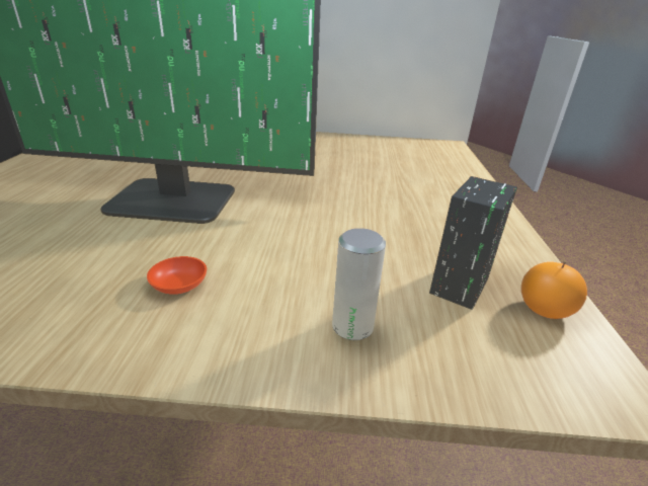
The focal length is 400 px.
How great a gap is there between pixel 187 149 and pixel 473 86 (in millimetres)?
881

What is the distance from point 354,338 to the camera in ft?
1.60

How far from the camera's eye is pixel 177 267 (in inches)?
23.39

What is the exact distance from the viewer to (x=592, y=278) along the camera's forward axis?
228.1cm

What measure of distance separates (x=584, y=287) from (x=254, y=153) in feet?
1.83

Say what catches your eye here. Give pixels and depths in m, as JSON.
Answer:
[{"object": "box", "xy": [471, 240], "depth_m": 0.514}, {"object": "monitor", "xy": [165, 91], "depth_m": 0.694}, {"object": "bowl", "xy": [177, 274], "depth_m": 0.588}, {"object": "can", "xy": [357, 282], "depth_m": 0.445}]

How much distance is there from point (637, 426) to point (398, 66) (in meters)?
1.05

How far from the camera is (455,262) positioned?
0.54 metres

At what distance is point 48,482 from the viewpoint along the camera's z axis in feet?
3.95

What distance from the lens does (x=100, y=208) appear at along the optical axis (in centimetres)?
74.9

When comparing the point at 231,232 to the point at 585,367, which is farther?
the point at 231,232

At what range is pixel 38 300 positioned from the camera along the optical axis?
20.94 inches

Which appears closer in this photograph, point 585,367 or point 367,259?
point 367,259

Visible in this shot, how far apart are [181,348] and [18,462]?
1.24 metres

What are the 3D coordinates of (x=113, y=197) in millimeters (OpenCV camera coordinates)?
(-412, -88, 784)

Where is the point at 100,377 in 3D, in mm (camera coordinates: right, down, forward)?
(-240, 144, 431)

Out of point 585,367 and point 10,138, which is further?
point 10,138

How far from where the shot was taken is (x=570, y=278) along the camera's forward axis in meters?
0.51
